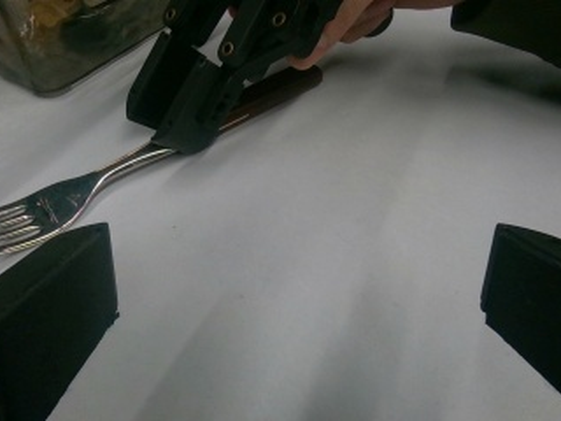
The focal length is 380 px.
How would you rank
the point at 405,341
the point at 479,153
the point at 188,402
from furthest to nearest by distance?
the point at 479,153
the point at 405,341
the point at 188,402

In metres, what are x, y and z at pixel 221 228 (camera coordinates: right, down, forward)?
(-0.024, 0.007, 0.153)

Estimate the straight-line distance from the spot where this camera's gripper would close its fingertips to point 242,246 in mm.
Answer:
41

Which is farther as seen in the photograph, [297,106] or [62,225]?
[297,106]

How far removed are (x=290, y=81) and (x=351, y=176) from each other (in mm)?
66

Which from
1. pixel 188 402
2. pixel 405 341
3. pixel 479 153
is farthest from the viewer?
pixel 479 153

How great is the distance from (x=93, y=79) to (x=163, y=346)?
0.506 feet

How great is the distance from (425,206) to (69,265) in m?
0.15

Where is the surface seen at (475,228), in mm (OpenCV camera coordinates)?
(87, 8, 174)

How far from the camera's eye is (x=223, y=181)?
0.17 m

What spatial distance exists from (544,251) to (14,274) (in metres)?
0.09

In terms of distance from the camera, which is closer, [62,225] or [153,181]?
[62,225]

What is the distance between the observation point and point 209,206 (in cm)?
16.0

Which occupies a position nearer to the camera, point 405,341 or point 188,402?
point 188,402

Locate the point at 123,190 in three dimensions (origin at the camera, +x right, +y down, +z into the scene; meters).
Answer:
(-0.067, -0.009, 0.159)

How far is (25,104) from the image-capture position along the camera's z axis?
0.18 metres

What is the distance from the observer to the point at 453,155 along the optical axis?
204 millimetres

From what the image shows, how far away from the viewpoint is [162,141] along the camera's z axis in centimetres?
15.6

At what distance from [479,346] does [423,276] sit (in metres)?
0.03

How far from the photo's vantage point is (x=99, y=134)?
0.581 feet

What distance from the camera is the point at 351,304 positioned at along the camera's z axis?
14.1 cm

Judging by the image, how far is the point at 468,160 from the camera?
8.01 inches

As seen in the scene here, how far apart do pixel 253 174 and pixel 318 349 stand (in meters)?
0.08

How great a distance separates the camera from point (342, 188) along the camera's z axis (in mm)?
177

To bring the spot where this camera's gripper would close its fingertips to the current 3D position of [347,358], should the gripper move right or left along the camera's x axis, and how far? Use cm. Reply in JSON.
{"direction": "right", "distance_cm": 1.8}

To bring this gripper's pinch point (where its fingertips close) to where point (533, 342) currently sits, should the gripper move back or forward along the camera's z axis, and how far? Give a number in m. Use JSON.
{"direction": "back", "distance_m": 0.042}

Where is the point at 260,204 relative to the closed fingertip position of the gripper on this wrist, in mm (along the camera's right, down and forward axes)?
(-13, -10, 50)
